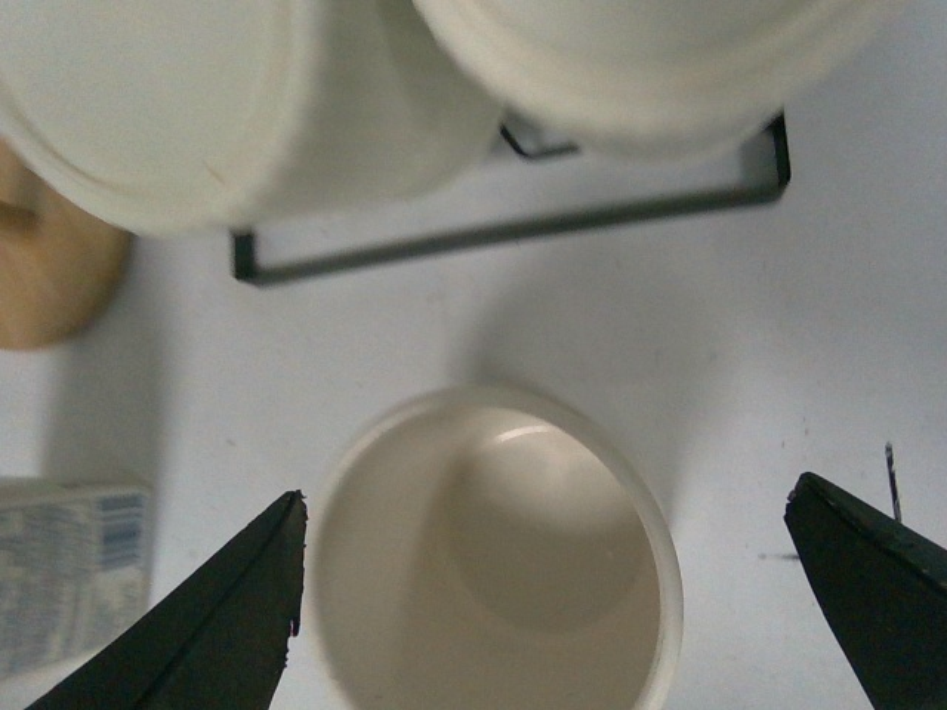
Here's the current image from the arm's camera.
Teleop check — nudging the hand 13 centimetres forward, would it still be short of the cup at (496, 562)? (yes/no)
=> No
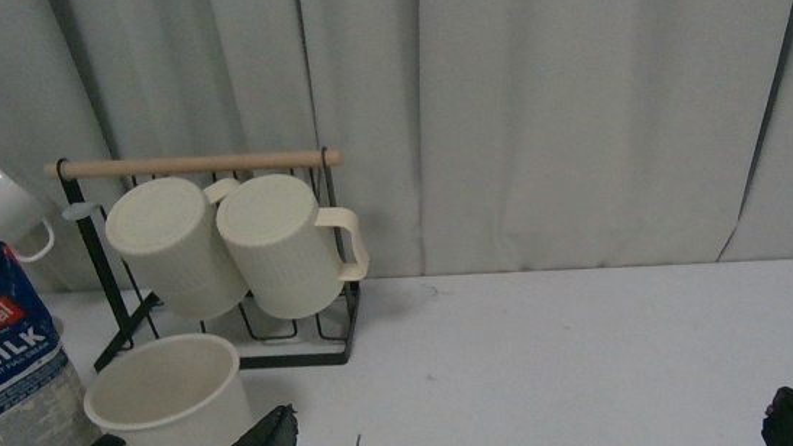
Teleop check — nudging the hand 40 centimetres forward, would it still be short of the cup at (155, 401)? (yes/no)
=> No
